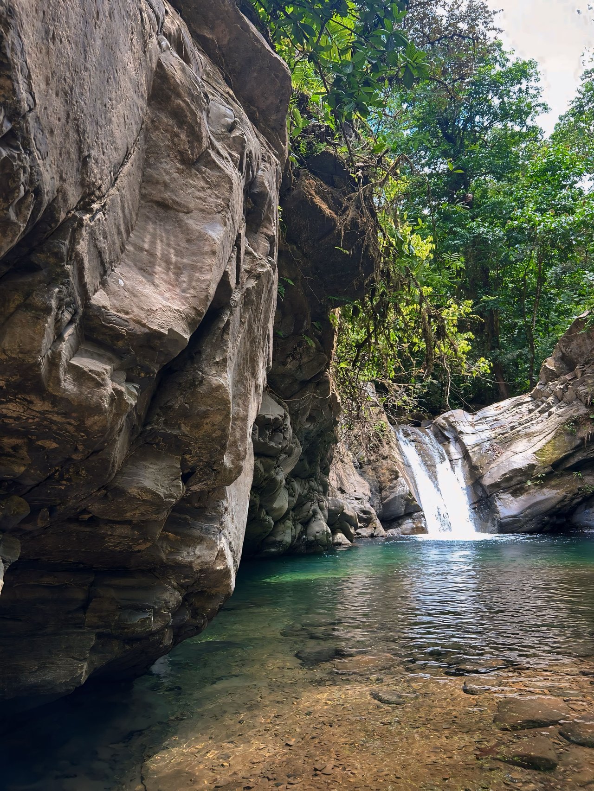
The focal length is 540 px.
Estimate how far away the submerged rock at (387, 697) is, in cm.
362.5
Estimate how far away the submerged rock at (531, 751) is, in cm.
276.2
